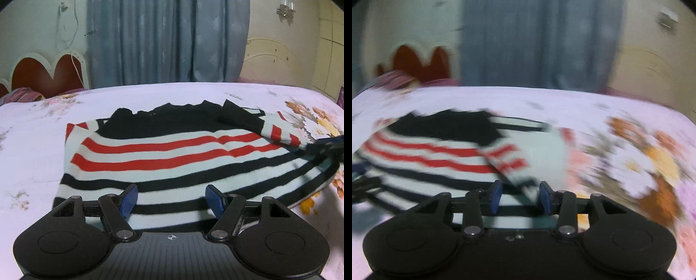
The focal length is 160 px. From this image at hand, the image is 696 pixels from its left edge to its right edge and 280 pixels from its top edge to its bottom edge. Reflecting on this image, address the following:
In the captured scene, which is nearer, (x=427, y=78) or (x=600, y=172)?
(x=600, y=172)

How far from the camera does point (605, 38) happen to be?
114.1 cm

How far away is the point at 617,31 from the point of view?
41.80 inches

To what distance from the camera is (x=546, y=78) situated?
147.4cm

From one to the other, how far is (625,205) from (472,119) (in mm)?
349

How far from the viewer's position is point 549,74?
1440 millimetres

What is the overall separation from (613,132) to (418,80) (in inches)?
77.37

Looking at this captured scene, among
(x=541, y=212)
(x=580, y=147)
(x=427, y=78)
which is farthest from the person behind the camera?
(x=427, y=78)

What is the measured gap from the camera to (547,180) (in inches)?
8.90

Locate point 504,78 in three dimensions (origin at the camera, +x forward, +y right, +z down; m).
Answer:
(1.498, -0.163, -0.670)

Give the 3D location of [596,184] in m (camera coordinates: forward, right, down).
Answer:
(0.230, 0.122, 0.062)

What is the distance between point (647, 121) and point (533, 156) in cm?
45.5

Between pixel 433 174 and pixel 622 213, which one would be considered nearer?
pixel 622 213

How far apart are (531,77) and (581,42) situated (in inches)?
24.31

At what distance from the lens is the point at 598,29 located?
3.611 feet

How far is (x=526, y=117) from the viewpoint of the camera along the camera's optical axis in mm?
376

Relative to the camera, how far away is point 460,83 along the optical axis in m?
1.54

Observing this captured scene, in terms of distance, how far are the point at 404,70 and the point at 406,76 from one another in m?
0.33

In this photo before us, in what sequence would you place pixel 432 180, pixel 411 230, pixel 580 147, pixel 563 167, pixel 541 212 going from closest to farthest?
pixel 411 230, pixel 541 212, pixel 432 180, pixel 563 167, pixel 580 147

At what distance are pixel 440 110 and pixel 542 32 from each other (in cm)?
134.5

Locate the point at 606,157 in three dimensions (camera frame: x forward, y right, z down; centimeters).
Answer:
(28.1, 16.8, 2.2)

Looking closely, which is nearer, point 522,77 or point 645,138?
point 645,138

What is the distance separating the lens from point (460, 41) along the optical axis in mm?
1277
